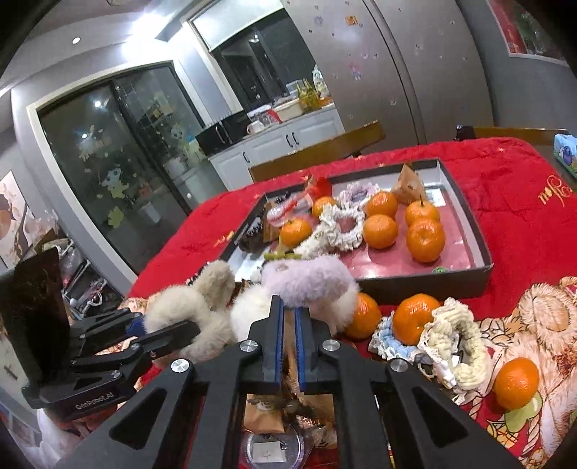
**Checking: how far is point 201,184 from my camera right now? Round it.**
About 2.1 m.

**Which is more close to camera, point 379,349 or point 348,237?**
Point 379,349.

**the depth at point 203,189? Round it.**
About 2.1 m.

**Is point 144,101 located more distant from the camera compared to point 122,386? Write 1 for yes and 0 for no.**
1

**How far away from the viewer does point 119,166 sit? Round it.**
About 1.3 m.

